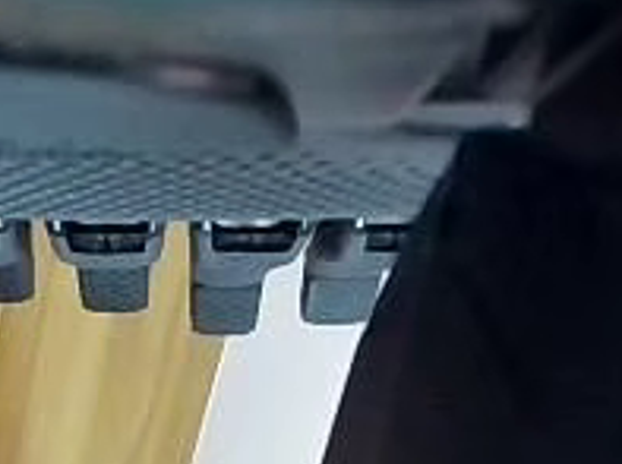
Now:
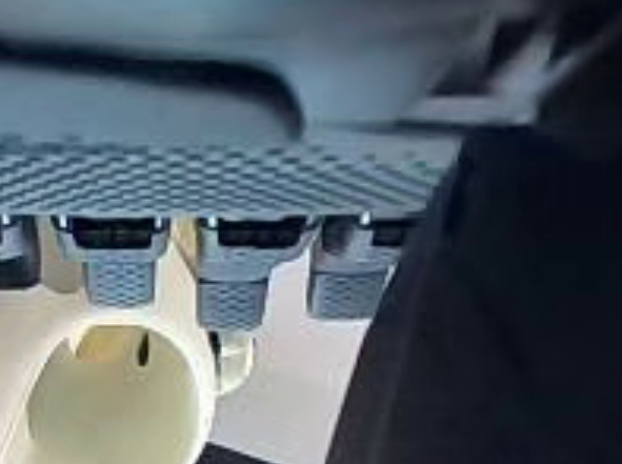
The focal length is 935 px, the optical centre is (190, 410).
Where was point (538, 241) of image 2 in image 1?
on the gripper
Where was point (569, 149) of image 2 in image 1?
on the gripper
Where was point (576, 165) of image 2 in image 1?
on the gripper
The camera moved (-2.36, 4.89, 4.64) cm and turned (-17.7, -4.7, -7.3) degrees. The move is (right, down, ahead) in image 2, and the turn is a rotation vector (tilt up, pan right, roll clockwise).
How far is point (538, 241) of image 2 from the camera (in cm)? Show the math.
Same point in image 1: it moves with the camera, so can't triangulate
Estimated depth ≈ 5.0 cm
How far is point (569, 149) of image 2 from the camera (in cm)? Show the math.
Same point in image 1: it moves with the camera, so can't triangulate
Estimated depth ≈ 5.0 cm
